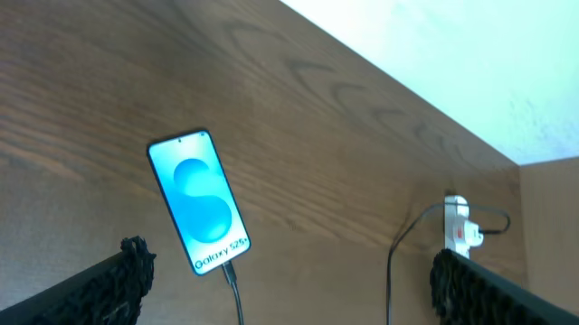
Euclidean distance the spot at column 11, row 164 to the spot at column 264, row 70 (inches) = 12.0
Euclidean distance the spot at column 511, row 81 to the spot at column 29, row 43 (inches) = 29.5
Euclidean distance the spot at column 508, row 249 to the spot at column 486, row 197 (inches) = 6.8
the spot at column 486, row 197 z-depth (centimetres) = 77.0
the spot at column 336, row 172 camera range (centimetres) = 48.0
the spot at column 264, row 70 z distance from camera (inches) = 17.0
